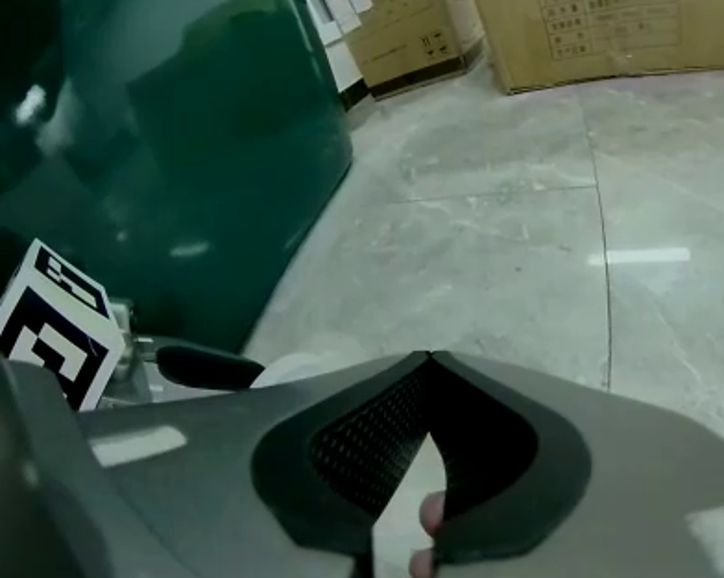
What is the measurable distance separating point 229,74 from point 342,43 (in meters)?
1.138

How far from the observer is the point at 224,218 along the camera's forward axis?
1.254 ft

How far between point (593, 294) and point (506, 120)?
0.403 metres

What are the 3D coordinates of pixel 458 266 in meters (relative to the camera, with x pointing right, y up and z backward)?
(0.105, 0.022, -0.295)

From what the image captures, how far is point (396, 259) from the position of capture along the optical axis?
359mm

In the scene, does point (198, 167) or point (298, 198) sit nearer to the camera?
point (198, 167)

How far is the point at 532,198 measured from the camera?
0.932 feet

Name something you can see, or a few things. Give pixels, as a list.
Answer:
- bathtub (126, 122)

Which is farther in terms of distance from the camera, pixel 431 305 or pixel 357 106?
pixel 357 106

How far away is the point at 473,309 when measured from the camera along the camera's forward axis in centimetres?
25.7

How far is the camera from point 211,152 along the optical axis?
0.345 metres

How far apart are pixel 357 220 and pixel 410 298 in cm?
21.1

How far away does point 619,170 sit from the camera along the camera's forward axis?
0.733 ft

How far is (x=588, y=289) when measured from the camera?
0.195 metres

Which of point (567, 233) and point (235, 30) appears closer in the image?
point (567, 233)

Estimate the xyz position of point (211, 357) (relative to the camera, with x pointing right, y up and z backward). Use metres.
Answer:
(-0.123, -0.059, -0.234)

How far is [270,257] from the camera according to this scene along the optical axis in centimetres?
46.0

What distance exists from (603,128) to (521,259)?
0.278 metres
